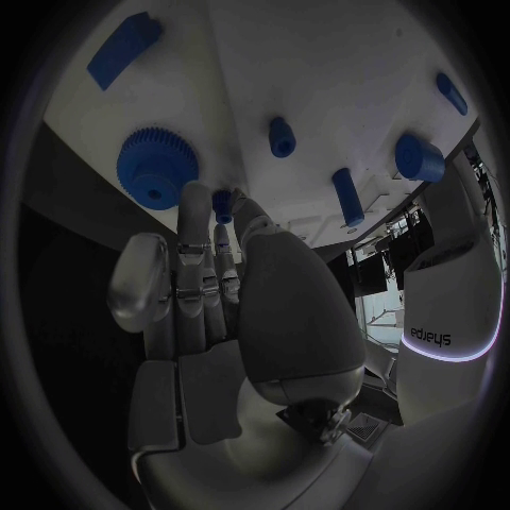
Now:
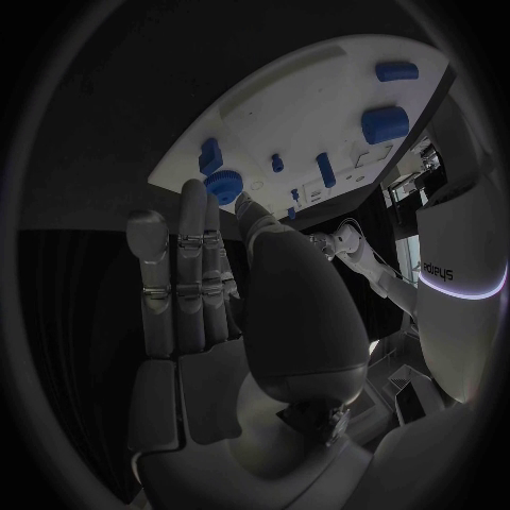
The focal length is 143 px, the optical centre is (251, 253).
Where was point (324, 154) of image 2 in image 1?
[347, 171]
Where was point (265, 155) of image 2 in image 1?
[258, 111]
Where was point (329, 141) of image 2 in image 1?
[363, 152]
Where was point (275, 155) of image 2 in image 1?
[279, 120]
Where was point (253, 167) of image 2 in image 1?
[225, 149]
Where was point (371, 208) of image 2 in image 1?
[334, 266]
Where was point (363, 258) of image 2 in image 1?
hidden
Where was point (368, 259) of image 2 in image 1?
hidden
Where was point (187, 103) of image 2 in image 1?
out of view
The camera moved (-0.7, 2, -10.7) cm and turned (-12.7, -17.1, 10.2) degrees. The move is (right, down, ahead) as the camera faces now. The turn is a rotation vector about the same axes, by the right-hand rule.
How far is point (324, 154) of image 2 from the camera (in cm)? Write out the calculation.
Match in image 1: (347, 171)
Lens distortion: too large to triangulate
Depth ≈ 16.2 cm
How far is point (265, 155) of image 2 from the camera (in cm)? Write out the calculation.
Match in image 1: (258, 111)
Lens distortion: too large to triangulate
Depth ≈ 14.9 cm
